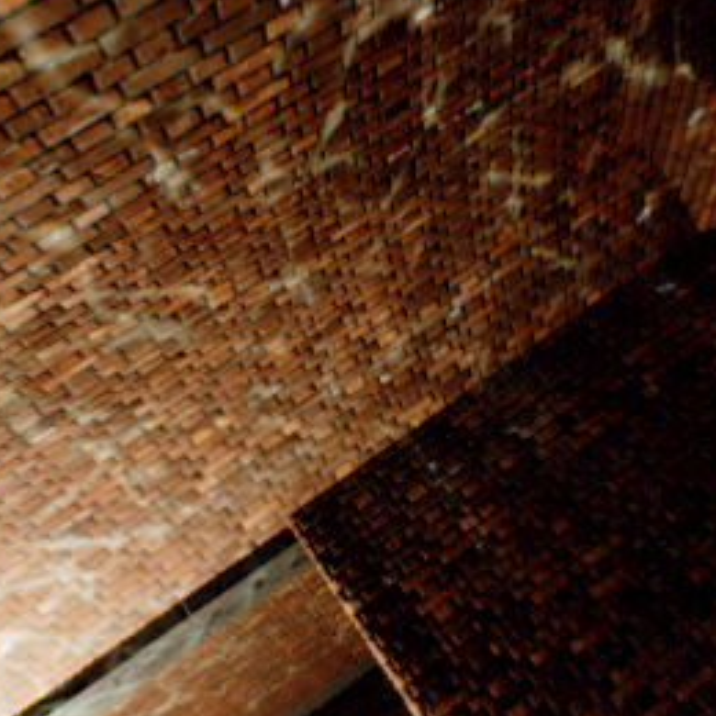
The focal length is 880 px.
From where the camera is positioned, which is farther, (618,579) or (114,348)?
(618,579)

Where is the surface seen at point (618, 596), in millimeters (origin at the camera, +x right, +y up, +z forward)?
(1616, -1482, 5450)

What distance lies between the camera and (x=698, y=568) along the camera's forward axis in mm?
5460

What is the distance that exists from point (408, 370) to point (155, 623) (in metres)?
2.39

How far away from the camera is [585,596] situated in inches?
216

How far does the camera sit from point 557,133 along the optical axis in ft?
16.5

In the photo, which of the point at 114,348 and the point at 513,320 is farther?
the point at 513,320

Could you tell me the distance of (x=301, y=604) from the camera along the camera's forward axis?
866 centimetres

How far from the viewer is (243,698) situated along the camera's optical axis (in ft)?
31.1

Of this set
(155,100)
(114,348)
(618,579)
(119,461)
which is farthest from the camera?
(618,579)

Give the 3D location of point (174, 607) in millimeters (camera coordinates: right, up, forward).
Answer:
(-1232, -1679, 5899)

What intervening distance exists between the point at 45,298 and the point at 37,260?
0.86ft

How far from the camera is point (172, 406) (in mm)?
4758

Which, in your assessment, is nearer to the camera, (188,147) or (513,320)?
(188,147)

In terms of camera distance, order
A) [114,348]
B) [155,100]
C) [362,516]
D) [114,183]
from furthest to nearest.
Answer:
1. [362,516]
2. [114,348]
3. [114,183]
4. [155,100]

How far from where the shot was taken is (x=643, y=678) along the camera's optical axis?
205 inches

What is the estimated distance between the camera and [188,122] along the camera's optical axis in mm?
3300

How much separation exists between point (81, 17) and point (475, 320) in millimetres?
3667

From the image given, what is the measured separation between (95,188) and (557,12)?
2388mm

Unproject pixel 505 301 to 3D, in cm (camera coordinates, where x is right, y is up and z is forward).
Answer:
(98, 37, 585)

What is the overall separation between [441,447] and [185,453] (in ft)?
6.09

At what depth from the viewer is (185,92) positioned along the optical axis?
3.15 metres

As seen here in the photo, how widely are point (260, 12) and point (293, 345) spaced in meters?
2.25
